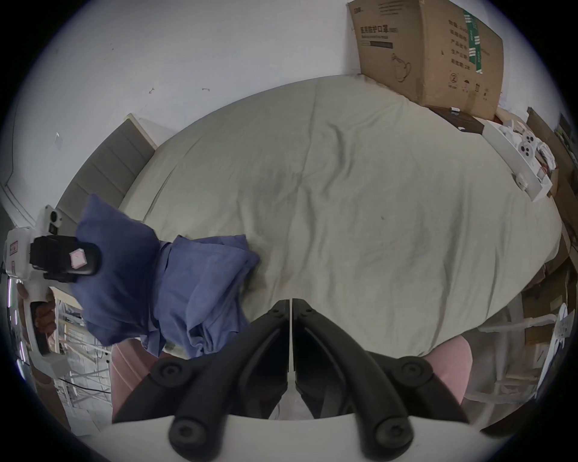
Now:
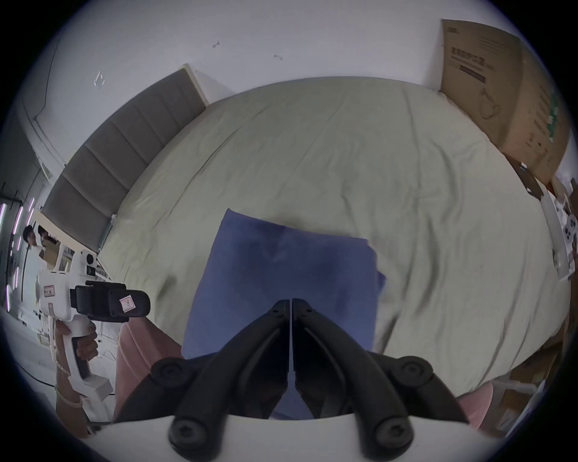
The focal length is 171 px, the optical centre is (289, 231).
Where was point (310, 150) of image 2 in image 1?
[219, 171]
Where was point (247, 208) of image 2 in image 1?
[177, 231]
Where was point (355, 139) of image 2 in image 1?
[254, 149]
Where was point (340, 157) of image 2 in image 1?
[239, 170]
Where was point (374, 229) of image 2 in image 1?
[256, 218]
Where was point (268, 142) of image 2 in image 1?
[193, 174]
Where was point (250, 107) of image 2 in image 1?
[185, 145]
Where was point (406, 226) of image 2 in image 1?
[285, 208]
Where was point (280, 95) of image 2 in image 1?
[208, 126]
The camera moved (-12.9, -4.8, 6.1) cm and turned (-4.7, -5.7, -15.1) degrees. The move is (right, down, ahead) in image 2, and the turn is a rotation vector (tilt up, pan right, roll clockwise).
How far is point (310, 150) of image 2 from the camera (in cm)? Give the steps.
Match in image 1: (219, 171)
Lens distortion: too large to triangulate
Estimated depth ≈ 31.9 cm
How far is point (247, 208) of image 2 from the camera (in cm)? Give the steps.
Match in image 1: (177, 231)
Lens distortion: too large to triangulate
Estimated depth ≈ 27.9 cm
